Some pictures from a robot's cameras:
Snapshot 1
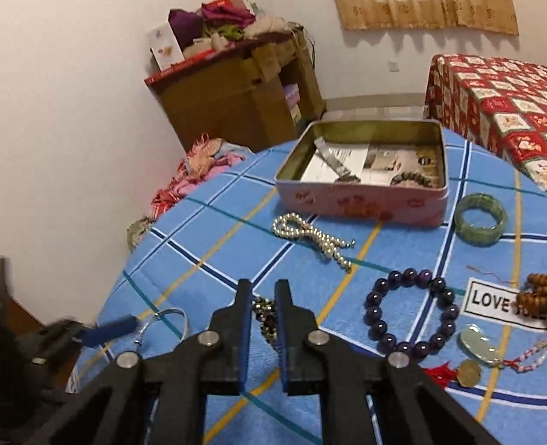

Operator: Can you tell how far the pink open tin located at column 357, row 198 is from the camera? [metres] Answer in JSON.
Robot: {"answer_m": 0.263}
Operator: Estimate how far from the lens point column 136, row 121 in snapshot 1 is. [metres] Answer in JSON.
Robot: {"answer_m": 1.138}
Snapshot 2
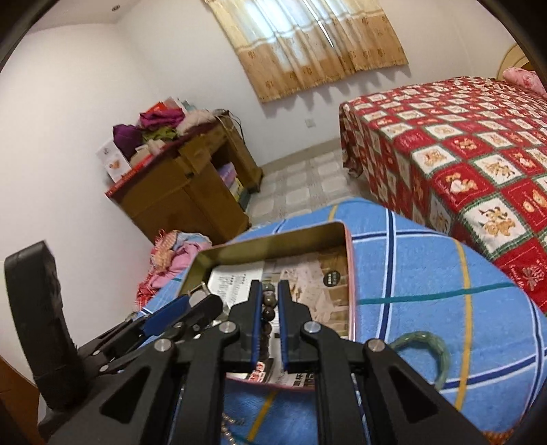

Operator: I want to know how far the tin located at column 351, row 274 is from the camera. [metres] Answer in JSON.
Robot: {"answer_m": 0.146}
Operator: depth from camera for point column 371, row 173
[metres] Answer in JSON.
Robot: {"answer_m": 0.822}
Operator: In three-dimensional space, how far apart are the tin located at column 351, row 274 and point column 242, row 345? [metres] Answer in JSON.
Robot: {"answer_m": 0.104}
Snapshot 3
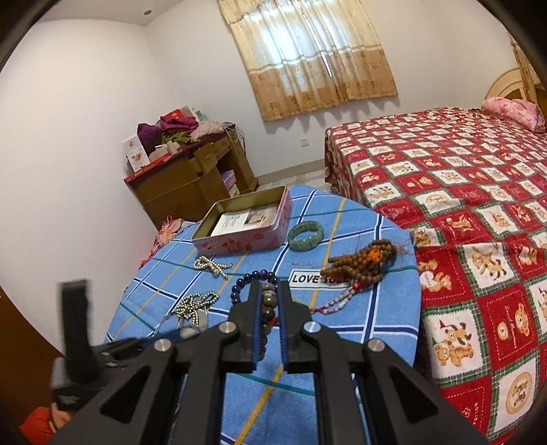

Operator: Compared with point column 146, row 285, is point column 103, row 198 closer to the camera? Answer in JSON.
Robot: {"answer": false}
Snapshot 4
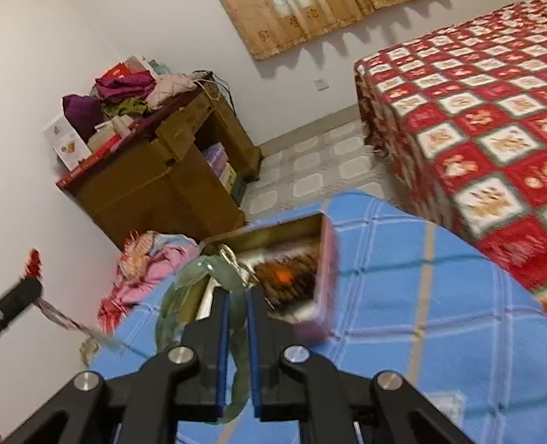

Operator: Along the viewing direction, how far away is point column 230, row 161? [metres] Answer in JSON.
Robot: {"answer_m": 2.007}
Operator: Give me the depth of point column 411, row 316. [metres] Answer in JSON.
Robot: {"answer_m": 0.253}
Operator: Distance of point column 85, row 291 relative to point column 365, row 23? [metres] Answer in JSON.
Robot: {"answer_m": 2.309}
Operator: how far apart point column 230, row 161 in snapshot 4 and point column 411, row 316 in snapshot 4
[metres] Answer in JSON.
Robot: {"answer_m": 1.869}
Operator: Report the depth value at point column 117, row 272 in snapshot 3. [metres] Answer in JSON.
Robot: {"answer_m": 1.095}
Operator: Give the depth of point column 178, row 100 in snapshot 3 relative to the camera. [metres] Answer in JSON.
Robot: {"answer_m": 1.912}
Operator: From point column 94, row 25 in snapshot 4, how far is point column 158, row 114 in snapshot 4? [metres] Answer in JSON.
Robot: {"answer_m": 1.461}
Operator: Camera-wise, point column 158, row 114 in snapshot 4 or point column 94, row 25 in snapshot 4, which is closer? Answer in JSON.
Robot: {"answer": "point column 158, row 114 in snapshot 4"}
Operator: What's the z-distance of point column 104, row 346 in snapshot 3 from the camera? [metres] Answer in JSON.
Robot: {"answer_m": 0.162}
